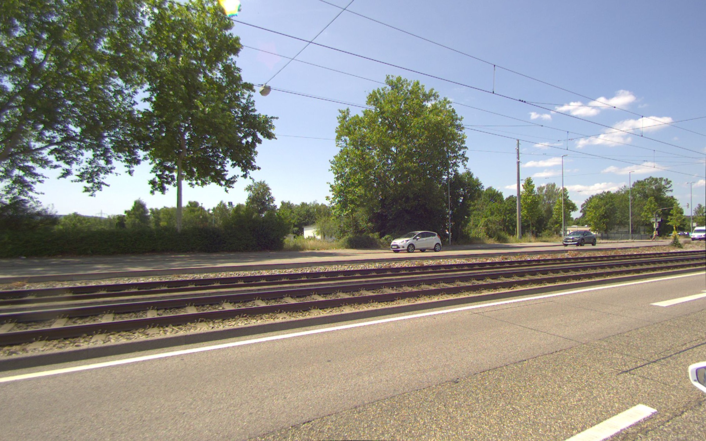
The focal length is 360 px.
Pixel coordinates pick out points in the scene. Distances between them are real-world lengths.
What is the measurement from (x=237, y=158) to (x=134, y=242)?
27.2 feet

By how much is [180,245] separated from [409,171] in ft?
58.3

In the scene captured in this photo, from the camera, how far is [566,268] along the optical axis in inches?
547

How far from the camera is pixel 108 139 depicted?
22045 mm

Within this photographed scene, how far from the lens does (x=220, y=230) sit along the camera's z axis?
79.7 feet

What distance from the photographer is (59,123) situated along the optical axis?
67.9 feet

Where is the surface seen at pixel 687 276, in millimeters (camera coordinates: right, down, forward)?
(9843, 1515, 10731)

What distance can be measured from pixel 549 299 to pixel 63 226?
24514 millimetres

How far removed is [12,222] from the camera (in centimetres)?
1945

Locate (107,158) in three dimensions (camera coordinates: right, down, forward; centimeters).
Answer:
(-1513, -378, 2212)

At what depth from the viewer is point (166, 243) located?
72.9ft

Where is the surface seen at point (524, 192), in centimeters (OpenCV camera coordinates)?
(2239, -396, 4816)

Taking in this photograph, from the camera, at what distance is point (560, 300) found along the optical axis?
23.5 feet

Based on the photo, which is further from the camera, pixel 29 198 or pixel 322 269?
pixel 29 198

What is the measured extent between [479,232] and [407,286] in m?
33.0

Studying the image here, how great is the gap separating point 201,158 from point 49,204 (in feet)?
28.8

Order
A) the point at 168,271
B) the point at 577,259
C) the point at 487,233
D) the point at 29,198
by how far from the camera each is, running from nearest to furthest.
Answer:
the point at 168,271 < the point at 577,259 < the point at 29,198 < the point at 487,233

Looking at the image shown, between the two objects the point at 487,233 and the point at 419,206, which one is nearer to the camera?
the point at 419,206

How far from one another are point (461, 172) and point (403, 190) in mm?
8958

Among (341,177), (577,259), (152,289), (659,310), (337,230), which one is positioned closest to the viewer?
(659,310)

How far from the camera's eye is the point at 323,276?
10.6 meters

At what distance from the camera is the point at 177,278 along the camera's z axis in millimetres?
9924

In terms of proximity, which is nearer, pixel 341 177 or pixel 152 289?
pixel 152 289
